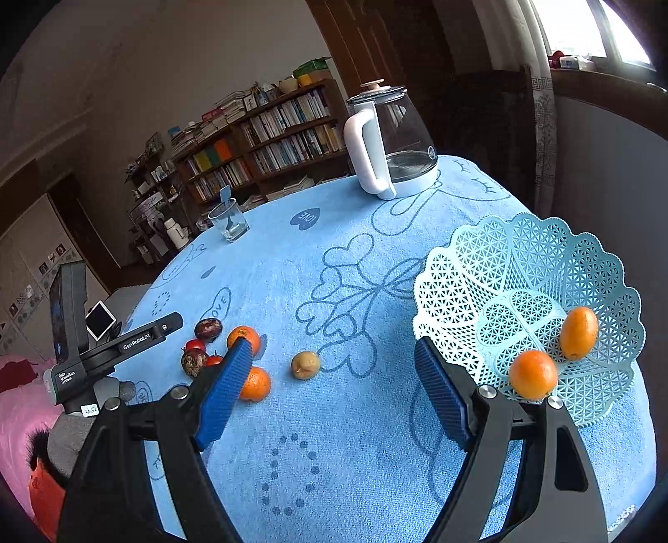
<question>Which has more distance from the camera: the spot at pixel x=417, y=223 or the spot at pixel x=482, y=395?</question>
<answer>spot at pixel x=417, y=223</answer>
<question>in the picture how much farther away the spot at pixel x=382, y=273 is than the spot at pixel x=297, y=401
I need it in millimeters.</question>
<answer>86</answer>
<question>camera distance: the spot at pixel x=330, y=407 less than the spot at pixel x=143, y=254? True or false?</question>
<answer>true</answer>
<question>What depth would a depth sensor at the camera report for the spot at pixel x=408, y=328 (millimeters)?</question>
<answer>235</answer>
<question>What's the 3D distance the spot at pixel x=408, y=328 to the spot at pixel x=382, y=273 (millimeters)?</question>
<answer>84</answer>
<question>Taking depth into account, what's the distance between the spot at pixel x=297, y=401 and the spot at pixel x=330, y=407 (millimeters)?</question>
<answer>33</answer>
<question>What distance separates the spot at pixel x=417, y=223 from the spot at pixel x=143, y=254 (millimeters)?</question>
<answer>3797</answer>
